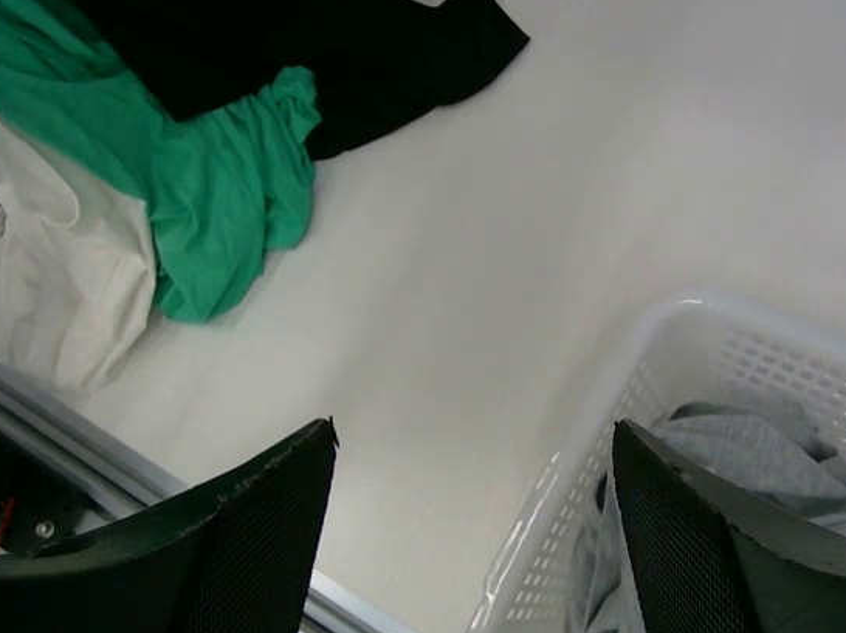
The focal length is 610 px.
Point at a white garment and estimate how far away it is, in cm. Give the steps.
Location: (76, 279)
Opposite edges: (68, 159), (84, 390)
Apparent span = √((84 − 68)² + (390 − 159)²) = 232 px
Real span ≈ 19.5 cm
Distance from the camera = focal length × real span ÷ apparent span = 610 × 19.5 ÷ 232 = 51.3 cm
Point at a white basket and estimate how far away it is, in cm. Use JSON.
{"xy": [707, 347], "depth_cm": 34.9}
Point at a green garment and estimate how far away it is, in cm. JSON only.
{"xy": [222, 178], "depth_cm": 49.9}
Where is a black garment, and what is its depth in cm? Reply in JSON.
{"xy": [203, 34], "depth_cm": 49.9}
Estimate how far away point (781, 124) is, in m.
0.461
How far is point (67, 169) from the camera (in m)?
0.457
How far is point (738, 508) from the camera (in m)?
0.091
